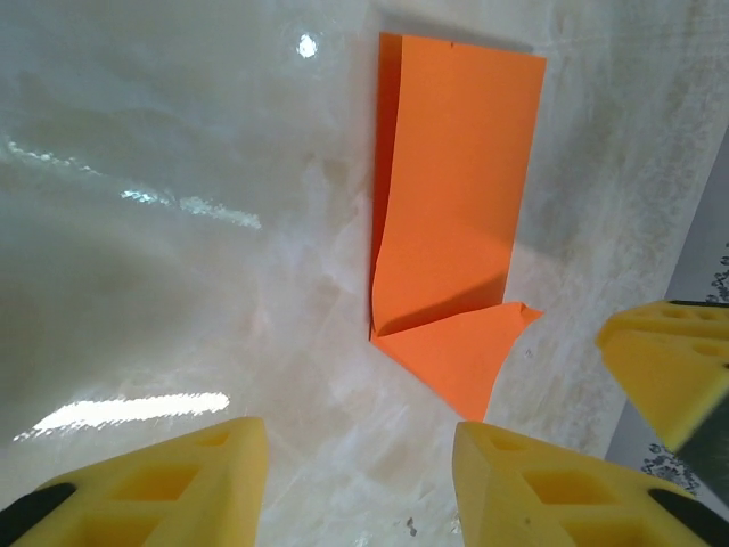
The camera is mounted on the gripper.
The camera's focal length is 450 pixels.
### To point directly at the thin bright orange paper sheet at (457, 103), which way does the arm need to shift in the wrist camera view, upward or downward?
It has to go up to point at the thin bright orange paper sheet.

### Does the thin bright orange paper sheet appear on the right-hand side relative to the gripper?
yes

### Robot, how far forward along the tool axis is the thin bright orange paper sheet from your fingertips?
The thin bright orange paper sheet is 101 millimetres ahead.

